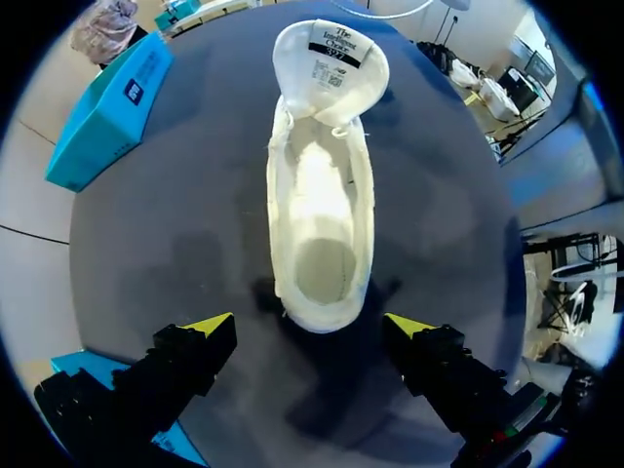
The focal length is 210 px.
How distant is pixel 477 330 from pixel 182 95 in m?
0.652

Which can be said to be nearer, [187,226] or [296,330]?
[296,330]

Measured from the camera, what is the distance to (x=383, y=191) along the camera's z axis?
232 millimetres

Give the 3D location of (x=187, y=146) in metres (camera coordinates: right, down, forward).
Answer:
(-0.189, -0.142, 0.255)

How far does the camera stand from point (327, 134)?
0.212 m

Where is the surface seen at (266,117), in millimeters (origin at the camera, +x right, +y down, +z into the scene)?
(-63, -174, 255)

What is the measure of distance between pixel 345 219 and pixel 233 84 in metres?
0.315

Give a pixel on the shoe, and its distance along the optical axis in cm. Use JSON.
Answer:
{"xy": [322, 195], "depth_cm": 21.4}

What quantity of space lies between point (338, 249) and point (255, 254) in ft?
0.303

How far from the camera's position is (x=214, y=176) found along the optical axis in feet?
0.800

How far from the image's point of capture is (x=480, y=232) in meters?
0.220

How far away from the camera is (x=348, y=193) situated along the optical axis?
0.697 feet

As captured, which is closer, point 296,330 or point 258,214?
point 296,330

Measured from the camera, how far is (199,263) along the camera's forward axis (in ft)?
0.745

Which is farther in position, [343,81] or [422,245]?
[422,245]

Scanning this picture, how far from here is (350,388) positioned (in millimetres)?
199

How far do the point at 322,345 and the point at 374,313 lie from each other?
69mm

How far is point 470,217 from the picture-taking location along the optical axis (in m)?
0.224
